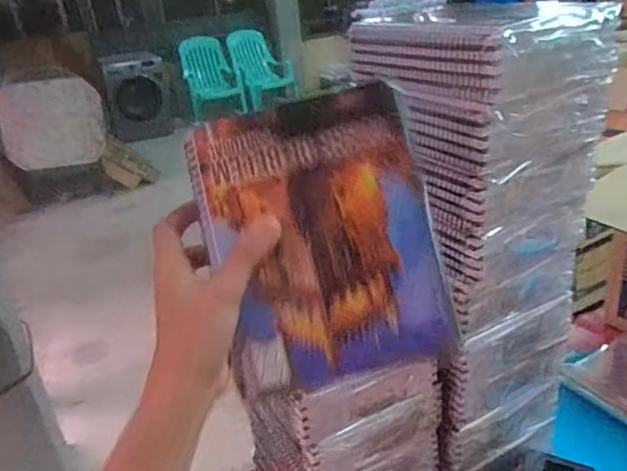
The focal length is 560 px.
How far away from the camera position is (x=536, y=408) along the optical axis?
0.653 m

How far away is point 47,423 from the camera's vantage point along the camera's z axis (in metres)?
1.545

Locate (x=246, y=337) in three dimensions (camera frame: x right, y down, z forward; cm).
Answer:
(-4.6, 7.1, 39.1)

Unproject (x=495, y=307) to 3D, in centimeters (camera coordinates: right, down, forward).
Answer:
(17.7, 7.0, 55.0)

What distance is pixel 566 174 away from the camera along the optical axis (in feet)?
1.764

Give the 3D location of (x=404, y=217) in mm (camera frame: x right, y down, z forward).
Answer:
(62, -12, 384)

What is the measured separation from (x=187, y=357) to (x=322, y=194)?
0.463 feet

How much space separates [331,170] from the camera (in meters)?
0.390

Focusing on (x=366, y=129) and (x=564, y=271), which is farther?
(x=564, y=271)

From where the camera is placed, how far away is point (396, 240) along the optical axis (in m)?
0.382

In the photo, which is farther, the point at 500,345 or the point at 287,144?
the point at 500,345

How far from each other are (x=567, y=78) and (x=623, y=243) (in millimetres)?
572

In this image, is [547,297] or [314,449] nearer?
[314,449]

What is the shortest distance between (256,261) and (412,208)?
11.3cm

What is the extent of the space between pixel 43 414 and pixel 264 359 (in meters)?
1.369

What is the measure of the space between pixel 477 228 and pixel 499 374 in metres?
0.186

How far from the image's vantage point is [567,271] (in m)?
0.590

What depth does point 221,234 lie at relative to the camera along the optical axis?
39.6cm

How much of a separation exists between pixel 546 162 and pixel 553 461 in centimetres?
34.9

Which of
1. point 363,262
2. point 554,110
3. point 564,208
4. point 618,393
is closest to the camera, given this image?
point 363,262

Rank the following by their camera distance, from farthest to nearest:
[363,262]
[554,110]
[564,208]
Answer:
[564,208] → [554,110] → [363,262]

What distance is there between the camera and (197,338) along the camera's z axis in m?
0.368

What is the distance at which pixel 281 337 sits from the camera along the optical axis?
389mm
